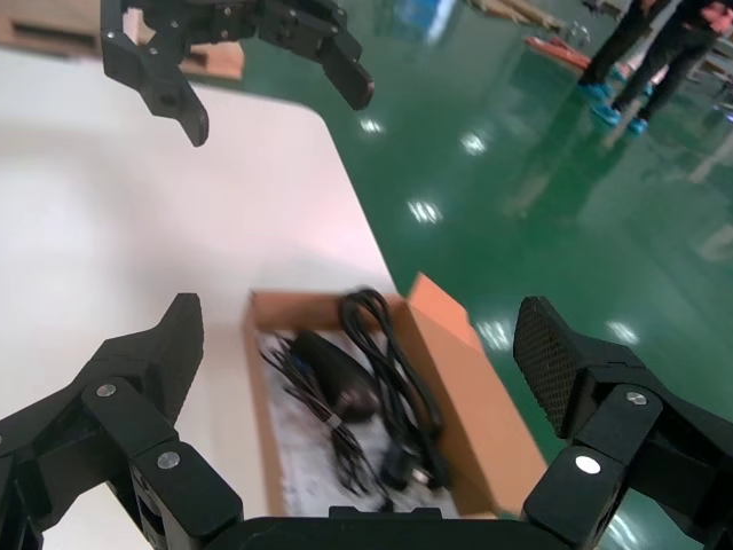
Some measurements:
depth of the box at (x=474, y=395): 21 inches
lens-to-mouse at (x=336, y=367) distance: 18 inches
estimated depth of point (x=333, y=172): 31 inches
point (x=372, y=418) distance from lens: 19 inches
more distant: point (x=325, y=316) or point (x=328, y=430): point (x=325, y=316)
point (x=206, y=203) camera range: 25 inches
point (x=275, y=314) distance to camera: 20 inches
3D dist the box at (x=474, y=395) to the mouse at (x=336, y=367): 6 inches
